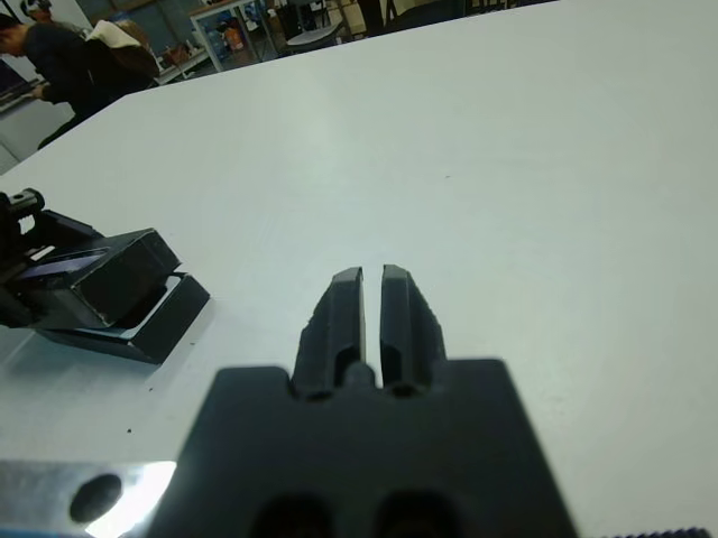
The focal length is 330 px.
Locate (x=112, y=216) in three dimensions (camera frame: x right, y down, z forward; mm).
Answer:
(-254, -70, 326)

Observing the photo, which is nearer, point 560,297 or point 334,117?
point 560,297

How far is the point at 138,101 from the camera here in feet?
2.202

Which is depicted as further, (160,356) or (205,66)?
(205,66)

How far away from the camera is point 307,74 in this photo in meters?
0.494

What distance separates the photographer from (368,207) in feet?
0.765

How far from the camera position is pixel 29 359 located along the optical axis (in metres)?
0.213

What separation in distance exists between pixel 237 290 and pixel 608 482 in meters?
0.198

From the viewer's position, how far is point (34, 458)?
0.525ft

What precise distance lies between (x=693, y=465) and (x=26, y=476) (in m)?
0.276

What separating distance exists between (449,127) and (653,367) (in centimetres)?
23.3

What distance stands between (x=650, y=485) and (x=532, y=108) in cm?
27.2

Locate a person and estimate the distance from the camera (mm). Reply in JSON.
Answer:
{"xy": [62, 62], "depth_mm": 1657}

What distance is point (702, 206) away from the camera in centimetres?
16.5

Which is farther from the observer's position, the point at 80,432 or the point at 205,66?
the point at 205,66

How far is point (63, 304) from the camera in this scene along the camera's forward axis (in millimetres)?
162

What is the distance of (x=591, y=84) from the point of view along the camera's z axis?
0.894 feet

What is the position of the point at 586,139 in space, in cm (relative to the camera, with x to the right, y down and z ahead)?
(14.7, -10.1, 22.5)
